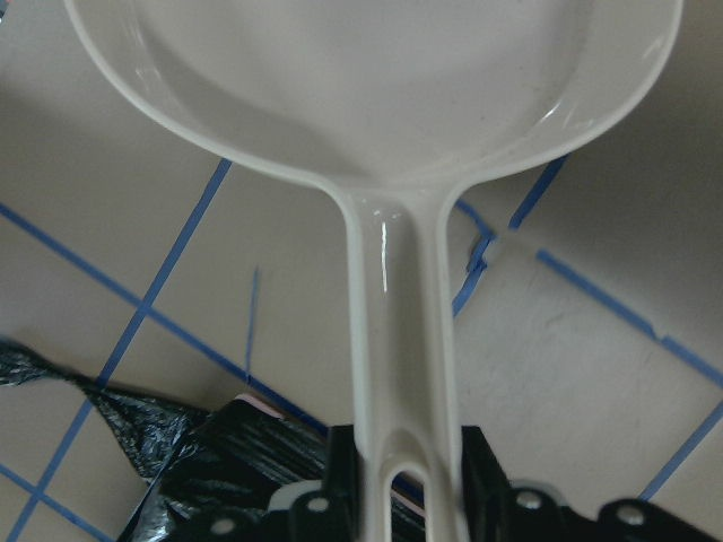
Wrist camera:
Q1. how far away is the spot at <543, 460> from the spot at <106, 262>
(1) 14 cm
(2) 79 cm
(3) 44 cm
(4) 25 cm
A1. (3)

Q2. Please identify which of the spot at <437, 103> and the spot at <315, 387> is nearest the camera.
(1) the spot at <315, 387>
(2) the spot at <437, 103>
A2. (2)

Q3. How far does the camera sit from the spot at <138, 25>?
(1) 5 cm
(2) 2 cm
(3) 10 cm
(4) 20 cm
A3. (4)

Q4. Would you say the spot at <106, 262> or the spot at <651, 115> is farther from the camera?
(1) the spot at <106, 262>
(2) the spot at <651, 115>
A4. (1)

